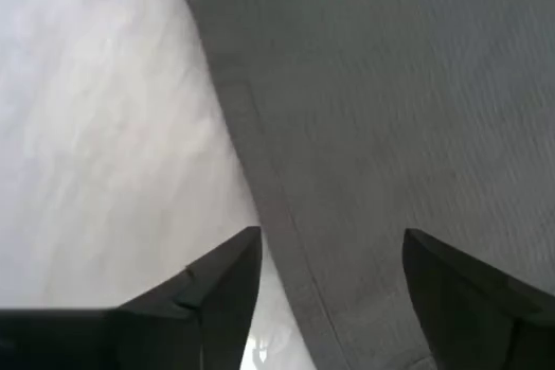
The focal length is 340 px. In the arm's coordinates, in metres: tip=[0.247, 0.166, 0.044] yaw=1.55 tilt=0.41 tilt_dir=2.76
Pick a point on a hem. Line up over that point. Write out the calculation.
Hem: pixel (280, 232)
Spot straight below the gripper: (310, 223)
Offset right in the picture ≈ -0.014 m
Offset up in the picture ≈ -0.004 m
Picture right, in the arm's axes = (cos(yaw), sin(yaw)) = (cos(1.55), sin(1.55)) = (0.021, 1.000)
Picture up, in the arm's axes = (-sin(yaw), cos(yaw)) = (-1.000, 0.021)
Move = offset right · picture right + offset up · picture up = -0.014 · (0.021, 1.000) + (-0.004) · (-1.000, 0.021) = (0.004, -0.014) m
New position = tip + move = (0.247, 0.166) + (0.004, -0.014) = (0.251, 0.152) m
Distance to move = √(0.004² + (-0.014)²) = 0.015 m
Lined up before moving (within 0.02 m)? 0.015 < 0.02, so yes
